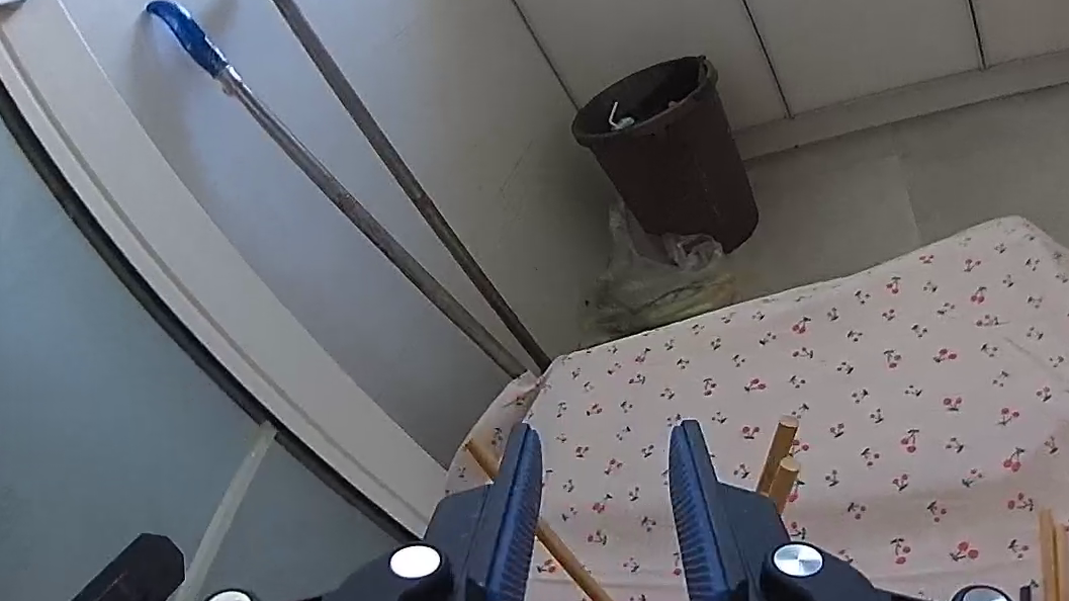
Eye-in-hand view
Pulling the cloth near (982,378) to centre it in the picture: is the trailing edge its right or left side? Right
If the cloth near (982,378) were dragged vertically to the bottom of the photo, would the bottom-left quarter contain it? No
